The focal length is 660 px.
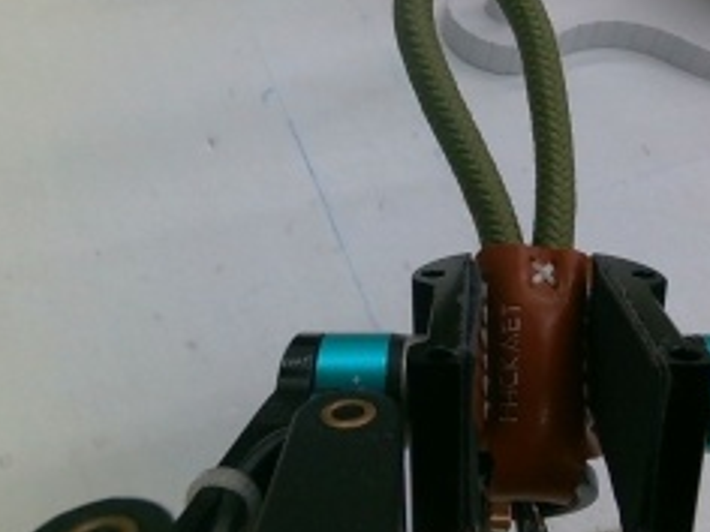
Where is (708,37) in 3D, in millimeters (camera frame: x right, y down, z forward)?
(173, -113, 297)

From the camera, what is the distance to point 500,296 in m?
0.094

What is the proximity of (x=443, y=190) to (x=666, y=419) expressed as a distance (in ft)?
0.671

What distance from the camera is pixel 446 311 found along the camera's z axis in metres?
0.084

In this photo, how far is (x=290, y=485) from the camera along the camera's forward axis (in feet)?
0.199

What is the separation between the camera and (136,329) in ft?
0.782

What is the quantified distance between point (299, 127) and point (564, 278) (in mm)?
207

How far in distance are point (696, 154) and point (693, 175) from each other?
1.3 cm

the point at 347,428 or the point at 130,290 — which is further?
the point at 130,290

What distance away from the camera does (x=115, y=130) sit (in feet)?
0.931

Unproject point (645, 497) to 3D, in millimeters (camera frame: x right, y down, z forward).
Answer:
(34, 28, 72)

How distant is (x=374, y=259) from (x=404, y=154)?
5.4cm

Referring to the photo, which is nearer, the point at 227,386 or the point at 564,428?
the point at 564,428

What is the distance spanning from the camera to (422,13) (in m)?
0.106

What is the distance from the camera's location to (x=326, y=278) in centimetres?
24.7

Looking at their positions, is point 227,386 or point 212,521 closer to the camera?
point 212,521

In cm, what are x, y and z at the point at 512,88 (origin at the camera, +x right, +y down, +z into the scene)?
(7.4, -8.3, 29.7)

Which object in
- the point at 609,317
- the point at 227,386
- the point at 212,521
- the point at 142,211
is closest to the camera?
the point at 212,521

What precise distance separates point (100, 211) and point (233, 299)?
0.206 feet

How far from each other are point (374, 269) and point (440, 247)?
0.027 metres

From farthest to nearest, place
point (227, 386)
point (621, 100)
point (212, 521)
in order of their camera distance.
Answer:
point (621, 100) > point (227, 386) > point (212, 521)

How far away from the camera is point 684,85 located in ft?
0.983

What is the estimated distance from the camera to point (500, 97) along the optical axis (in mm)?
295
